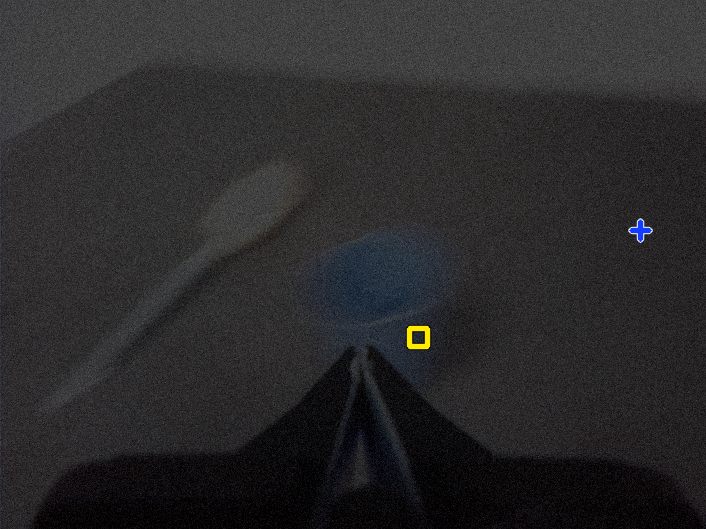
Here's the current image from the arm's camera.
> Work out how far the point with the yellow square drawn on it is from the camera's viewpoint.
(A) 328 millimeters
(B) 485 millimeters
A
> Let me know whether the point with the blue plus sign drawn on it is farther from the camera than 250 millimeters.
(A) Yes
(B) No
A
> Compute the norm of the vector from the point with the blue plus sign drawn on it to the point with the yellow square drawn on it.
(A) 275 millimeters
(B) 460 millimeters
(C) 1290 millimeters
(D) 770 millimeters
A
